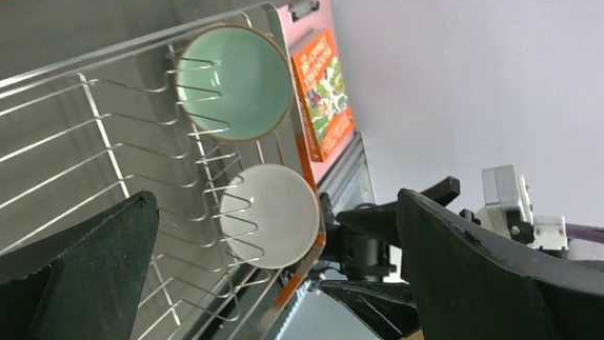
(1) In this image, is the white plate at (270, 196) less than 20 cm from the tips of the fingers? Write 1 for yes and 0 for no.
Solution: 0
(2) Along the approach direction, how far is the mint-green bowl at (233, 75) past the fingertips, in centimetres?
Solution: 24.0 cm ahead.
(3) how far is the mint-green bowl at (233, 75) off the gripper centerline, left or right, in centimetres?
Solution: Approximately 4.3 cm left.
